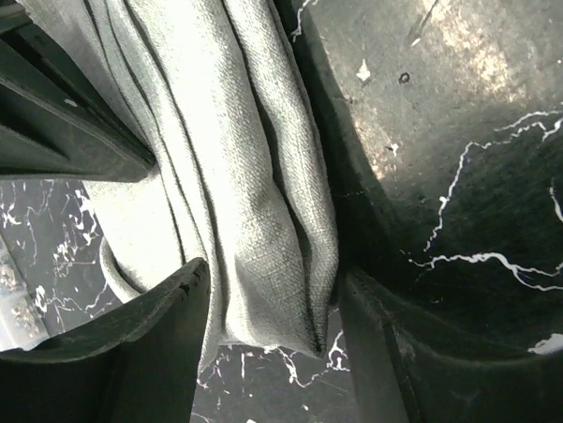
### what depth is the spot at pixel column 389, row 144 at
About 0.127 metres from the camera.

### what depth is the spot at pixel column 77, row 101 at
About 0.181 metres from the camera.

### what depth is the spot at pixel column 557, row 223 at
About 0.104 metres from the camera.

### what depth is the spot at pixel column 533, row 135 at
About 0.102 metres from the camera.

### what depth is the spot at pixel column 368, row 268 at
About 0.145 metres from the camera.

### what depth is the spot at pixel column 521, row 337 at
About 0.117 metres from the camera.

